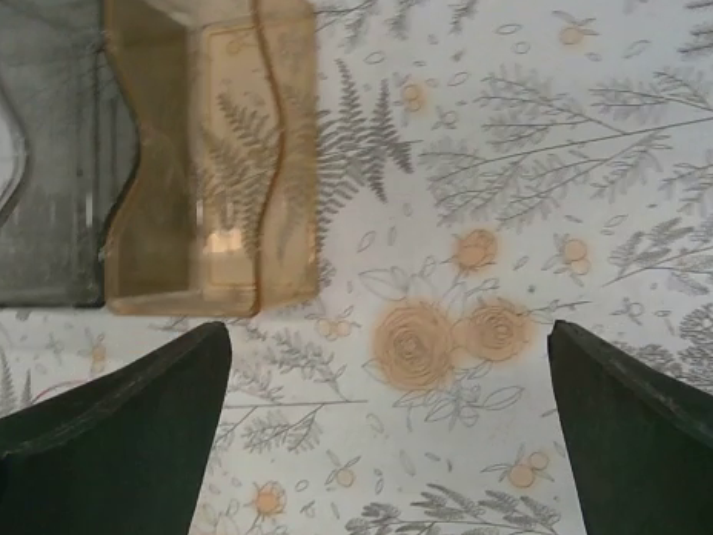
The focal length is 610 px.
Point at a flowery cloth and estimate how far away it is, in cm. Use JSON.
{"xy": [603, 94], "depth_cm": 26.8}
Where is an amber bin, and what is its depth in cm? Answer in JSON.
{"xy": [211, 29], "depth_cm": 33.2}
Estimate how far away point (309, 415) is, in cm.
31.4
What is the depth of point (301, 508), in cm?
31.5
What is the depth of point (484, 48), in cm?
28.6
